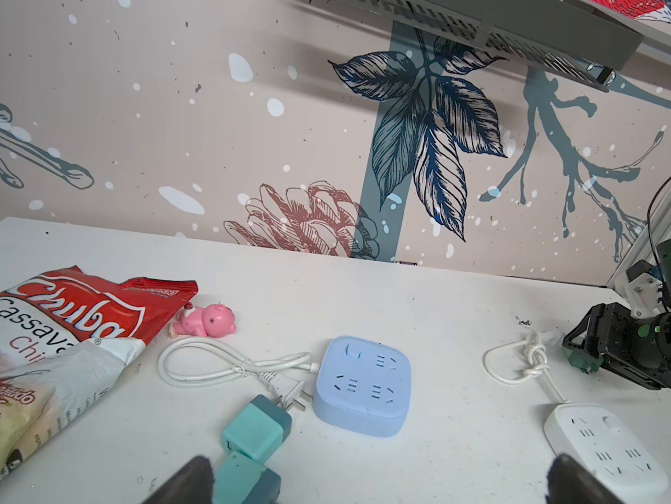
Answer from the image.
**Based on the photo, which is closer to the gripper's fingertips: the blue cube socket near 362,401 or the chips bag near 1,373?**
blue cube socket

**Is the blue socket block near 257,430 located right or left of the gripper in the camera view?**
left

